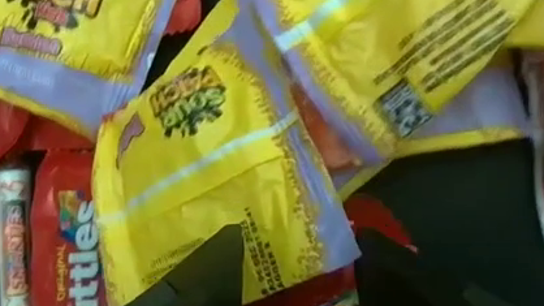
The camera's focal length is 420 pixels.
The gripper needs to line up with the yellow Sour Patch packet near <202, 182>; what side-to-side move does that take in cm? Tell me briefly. 3 cm left, more or less.
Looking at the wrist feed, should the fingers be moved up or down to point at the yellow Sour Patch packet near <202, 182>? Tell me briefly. Shift up, then it points at the yellow Sour Patch packet near <202, 182>.
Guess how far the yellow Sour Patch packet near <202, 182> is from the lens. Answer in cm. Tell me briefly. It's roughly 12 cm from the lens.
